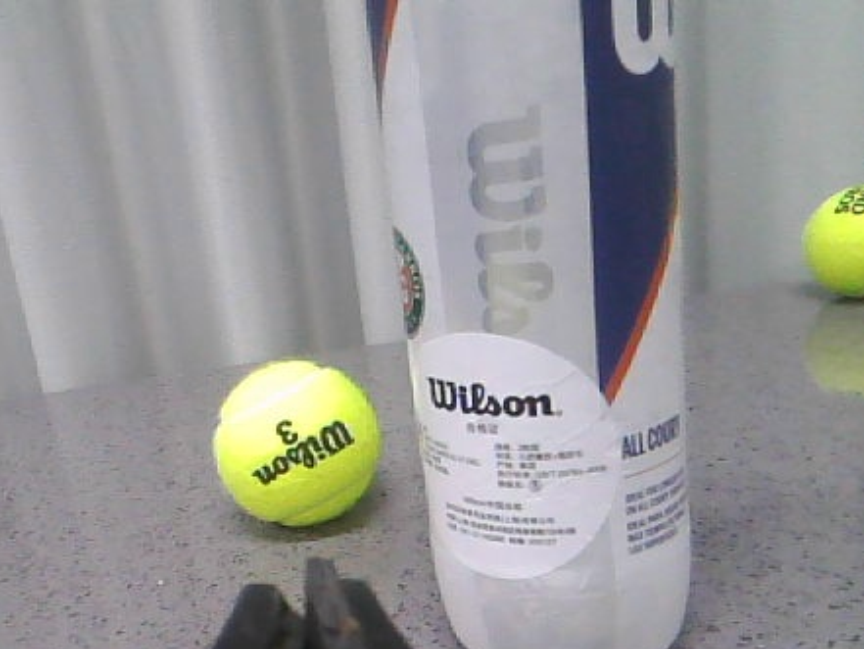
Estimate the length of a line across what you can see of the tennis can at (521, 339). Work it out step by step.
Real size ≈ 6.9 cm
Edges: (410, 343), (682, 334)
Size in the image = √((682 - 410)² + (343 - 334)²) = 272 px
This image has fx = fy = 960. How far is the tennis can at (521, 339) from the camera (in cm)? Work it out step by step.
Depth = focal length × real size / size in the image = 960 × 6.9 / 272 = 24.4 cm
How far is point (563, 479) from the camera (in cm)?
24.9
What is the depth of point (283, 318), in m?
0.67
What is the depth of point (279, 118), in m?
0.64
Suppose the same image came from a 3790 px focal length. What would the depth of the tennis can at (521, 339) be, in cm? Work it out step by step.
Depth = focal length × real size / size in the image = 3790 × 6.9 / 272 = 96.1 cm
